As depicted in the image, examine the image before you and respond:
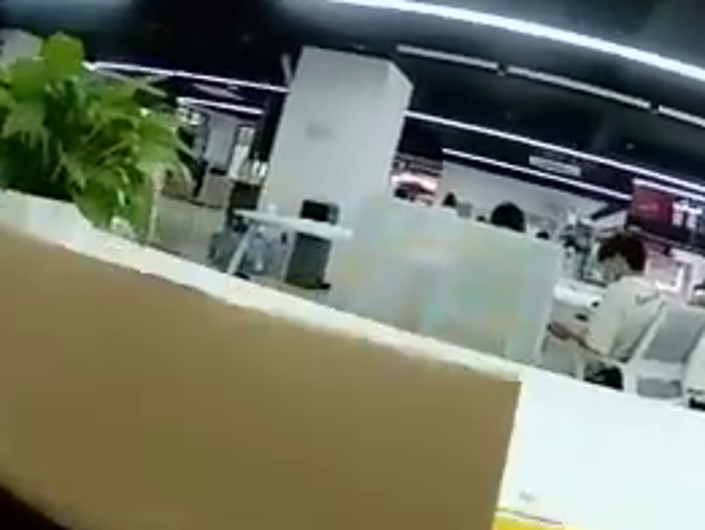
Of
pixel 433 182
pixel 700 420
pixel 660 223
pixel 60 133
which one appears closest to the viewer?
pixel 60 133

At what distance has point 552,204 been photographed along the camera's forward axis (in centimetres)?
435.4

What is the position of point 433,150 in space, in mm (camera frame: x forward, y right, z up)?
(4747, 680, 980)

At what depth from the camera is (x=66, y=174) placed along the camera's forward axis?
0.64 m

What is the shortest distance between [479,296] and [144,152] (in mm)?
702

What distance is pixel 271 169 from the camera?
16.729 ft

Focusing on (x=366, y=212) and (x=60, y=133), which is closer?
(x=60, y=133)

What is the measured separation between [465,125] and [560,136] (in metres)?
0.78

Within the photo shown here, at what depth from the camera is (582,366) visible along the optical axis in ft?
8.34

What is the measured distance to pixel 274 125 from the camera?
16.696ft

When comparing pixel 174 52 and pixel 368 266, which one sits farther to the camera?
pixel 174 52

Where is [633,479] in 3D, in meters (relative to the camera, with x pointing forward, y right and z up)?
(0.527, 0.295, -0.235)

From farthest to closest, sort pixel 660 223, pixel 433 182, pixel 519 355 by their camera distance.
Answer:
pixel 433 182, pixel 660 223, pixel 519 355

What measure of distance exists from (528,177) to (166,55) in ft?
11.36

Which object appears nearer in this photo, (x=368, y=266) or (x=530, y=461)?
(x=530, y=461)

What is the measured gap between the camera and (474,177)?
4597 millimetres

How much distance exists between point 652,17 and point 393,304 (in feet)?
9.55

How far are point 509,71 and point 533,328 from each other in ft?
12.37

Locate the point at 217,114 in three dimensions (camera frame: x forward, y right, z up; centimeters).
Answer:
(507.3, -128.4, 137.5)

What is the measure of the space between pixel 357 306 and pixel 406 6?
3.31 metres

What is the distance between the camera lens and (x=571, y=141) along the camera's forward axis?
4.27m

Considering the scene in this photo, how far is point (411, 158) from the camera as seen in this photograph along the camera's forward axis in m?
4.82

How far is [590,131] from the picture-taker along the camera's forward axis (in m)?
4.26
